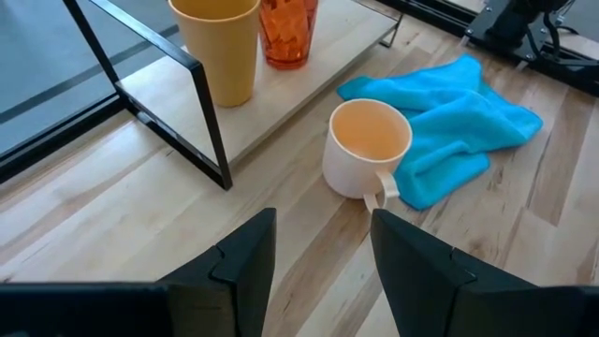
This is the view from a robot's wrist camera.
Figure out the distance from the fingertips to the mug seen at 364,149. Use cm. Answer: 28.6 cm
